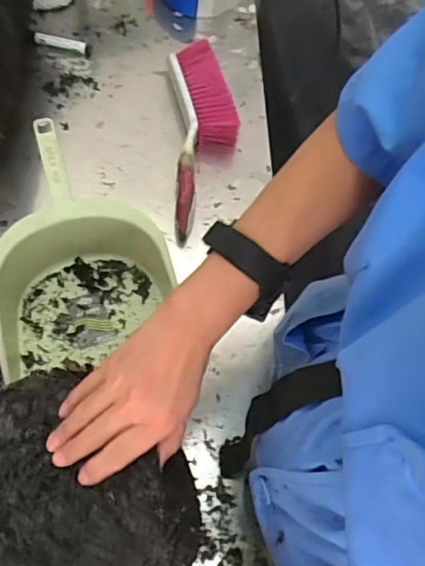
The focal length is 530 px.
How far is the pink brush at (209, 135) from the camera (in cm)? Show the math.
Edge pixels: (175, 53), (183, 247)
True size across the view ~ 28.3 cm
Size in pixels = sqrt((183 - 175)**2 + (247 - 53)**2) = 194 px
Distance from the camera = focal length * true size / size in pixels = 530 * 28.3 / 194 = 77.3 cm
